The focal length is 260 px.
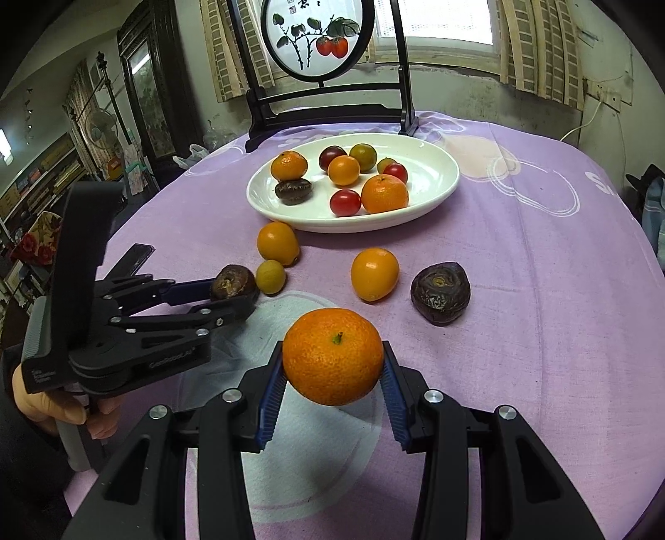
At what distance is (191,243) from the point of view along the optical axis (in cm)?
28.9

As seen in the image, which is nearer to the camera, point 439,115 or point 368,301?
point 368,301

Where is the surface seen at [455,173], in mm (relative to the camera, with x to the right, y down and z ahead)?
(135, -122, 242)

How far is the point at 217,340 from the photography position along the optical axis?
0.623 ft

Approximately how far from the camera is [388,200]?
21.8cm

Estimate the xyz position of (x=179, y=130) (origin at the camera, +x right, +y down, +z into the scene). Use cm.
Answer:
(-93.9, -92.8, 113.8)

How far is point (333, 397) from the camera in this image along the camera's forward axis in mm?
94

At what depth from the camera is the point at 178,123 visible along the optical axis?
110.3 cm

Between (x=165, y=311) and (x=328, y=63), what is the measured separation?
49.0cm

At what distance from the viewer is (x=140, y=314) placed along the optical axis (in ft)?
0.719

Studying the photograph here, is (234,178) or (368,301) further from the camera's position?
(234,178)

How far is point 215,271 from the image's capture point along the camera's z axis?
0.246m

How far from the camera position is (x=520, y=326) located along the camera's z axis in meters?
0.152

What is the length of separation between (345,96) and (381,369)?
119.7 cm

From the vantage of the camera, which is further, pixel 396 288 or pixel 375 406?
pixel 396 288

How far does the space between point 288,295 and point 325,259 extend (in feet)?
0.158

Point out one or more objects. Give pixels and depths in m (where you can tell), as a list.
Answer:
- round table (540,290): 0.164 m
- round painted panel (317,37)
- mandarin (333,361): 0.093 m

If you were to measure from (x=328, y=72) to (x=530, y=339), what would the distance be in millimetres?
519
